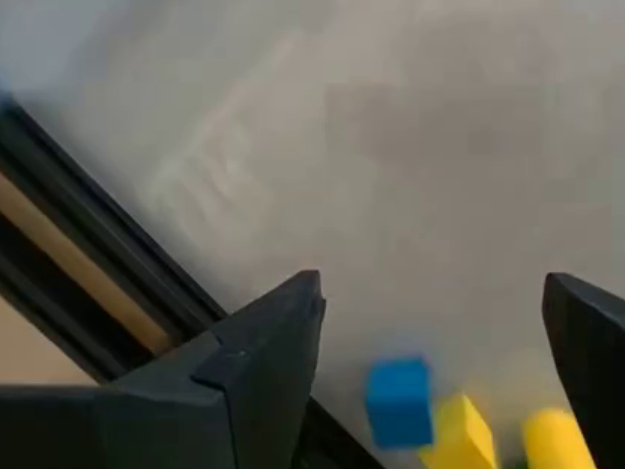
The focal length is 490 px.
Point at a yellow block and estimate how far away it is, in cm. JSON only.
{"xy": [458, 457], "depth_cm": 23.6}
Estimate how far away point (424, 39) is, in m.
0.203
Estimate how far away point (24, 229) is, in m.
0.232
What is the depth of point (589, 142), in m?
0.211
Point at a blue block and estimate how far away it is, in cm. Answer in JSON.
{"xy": [398, 387], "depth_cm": 23.2}
